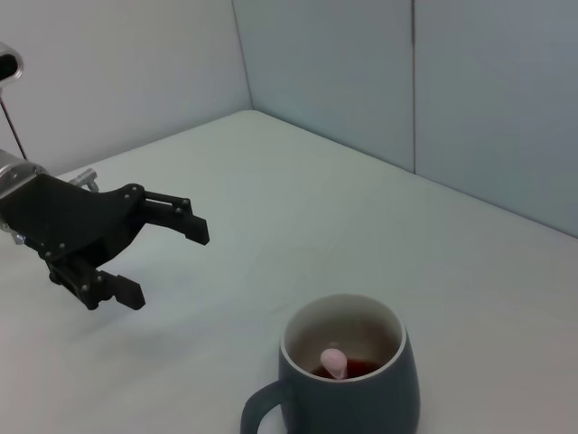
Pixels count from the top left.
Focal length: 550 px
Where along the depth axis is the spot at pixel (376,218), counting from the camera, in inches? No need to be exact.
24 inches
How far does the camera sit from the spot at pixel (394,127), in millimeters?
681 millimeters
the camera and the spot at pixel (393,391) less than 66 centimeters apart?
yep
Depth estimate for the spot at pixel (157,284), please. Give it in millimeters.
557 millimeters
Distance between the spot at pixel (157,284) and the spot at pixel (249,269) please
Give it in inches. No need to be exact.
4 inches
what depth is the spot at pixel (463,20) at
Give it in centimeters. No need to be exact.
53 centimeters
